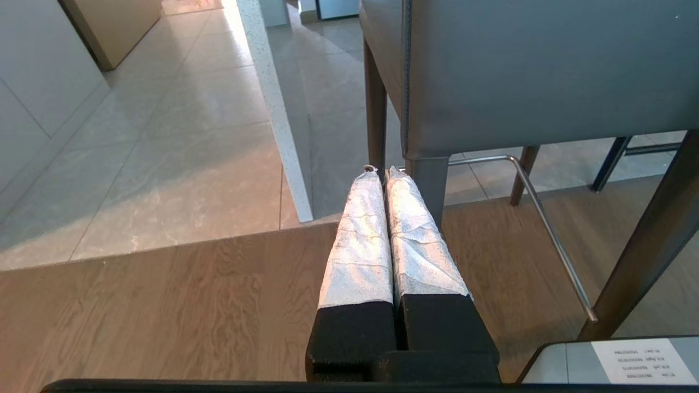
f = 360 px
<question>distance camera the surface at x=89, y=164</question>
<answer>134.8 centimeters</answer>
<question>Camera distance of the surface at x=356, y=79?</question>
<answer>163.1 centimeters</answer>
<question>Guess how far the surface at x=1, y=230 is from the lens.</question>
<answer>114.6 centimeters</answer>
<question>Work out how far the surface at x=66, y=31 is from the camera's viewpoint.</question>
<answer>156.8 centimeters</answer>
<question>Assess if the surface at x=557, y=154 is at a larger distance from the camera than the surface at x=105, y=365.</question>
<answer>yes</answer>
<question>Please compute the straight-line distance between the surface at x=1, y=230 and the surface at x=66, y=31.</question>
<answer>96.3 centimeters</answer>
